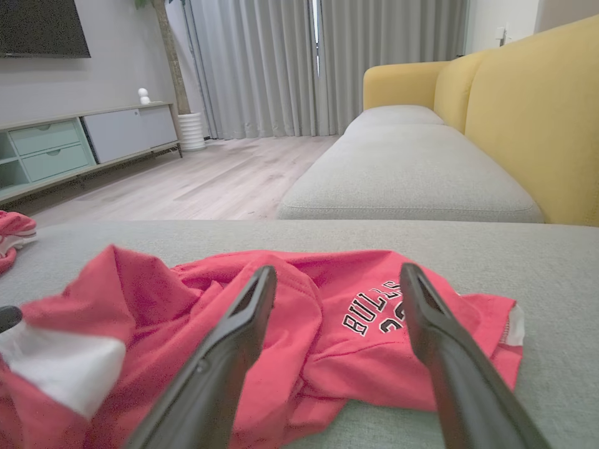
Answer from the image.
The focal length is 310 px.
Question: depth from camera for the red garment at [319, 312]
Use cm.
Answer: 22.1 centimetres

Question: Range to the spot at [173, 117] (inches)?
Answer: 119.9 inches

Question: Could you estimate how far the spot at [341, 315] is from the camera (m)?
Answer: 0.229 metres

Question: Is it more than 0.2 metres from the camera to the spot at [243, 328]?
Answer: No

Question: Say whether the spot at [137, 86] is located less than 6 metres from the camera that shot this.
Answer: Yes

